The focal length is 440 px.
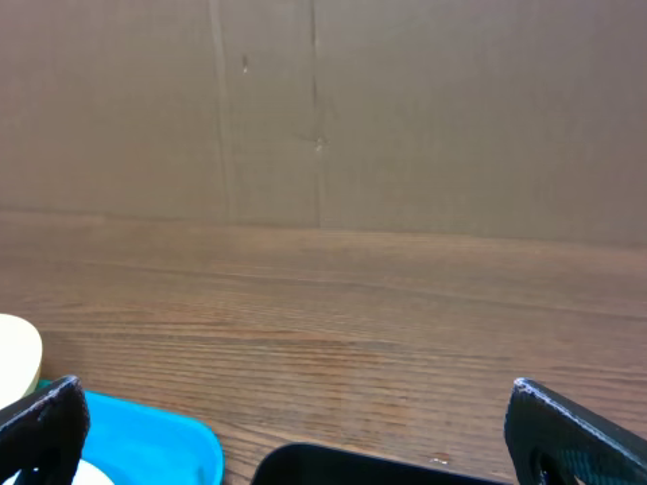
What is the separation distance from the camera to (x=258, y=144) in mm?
635

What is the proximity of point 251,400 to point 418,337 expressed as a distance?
16.6cm

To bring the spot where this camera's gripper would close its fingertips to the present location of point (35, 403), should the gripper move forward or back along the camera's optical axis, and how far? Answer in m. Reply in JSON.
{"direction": "back", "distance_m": 0.020}

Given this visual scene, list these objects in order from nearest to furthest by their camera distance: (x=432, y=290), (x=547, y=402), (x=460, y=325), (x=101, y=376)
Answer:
(x=547, y=402) → (x=101, y=376) → (x=460, y=325) → (x=432, y=290)

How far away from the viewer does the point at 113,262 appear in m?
0.58

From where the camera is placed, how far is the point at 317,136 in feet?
2.01

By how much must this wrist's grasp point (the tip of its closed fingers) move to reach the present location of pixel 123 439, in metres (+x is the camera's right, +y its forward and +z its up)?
(-0.140, 0.215, -0.110)

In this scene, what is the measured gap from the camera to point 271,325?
0.44 m

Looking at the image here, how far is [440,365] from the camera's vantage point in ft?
1.24

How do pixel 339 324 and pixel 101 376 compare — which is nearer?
pixel 101 376

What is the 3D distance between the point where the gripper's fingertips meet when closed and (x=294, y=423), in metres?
0.25

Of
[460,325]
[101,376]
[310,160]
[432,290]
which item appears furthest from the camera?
[310,160]

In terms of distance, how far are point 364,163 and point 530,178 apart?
0.21 m

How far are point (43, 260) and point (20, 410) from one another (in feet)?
2.05

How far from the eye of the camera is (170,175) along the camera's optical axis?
2.265 ft

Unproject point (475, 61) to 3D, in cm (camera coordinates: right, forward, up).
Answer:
(18.1, 53.4, 21.7)

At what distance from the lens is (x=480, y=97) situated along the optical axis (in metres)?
0.55

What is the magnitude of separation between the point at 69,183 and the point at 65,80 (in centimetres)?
17.8

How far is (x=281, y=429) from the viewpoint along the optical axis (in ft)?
1.05

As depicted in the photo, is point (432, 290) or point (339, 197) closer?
point (432, 290)

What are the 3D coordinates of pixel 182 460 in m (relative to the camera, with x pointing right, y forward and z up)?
(-0.097, 0.294, -0.150)

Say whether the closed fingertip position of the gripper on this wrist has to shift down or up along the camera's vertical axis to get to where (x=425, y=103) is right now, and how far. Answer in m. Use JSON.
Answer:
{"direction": "up", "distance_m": 0.212}

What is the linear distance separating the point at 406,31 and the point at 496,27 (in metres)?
0.10

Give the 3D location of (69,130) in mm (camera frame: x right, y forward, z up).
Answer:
(-426, 701, 189)

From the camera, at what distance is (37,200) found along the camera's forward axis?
0.78 metres

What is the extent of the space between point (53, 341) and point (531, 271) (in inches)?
20.76

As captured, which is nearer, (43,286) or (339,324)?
(339,324)
